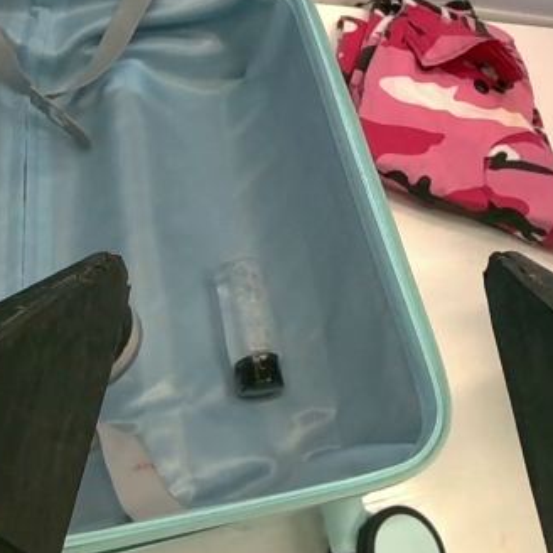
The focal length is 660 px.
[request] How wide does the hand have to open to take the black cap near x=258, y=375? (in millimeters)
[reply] 31 millimeters
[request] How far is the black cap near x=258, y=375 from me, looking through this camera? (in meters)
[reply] 0.425 meters
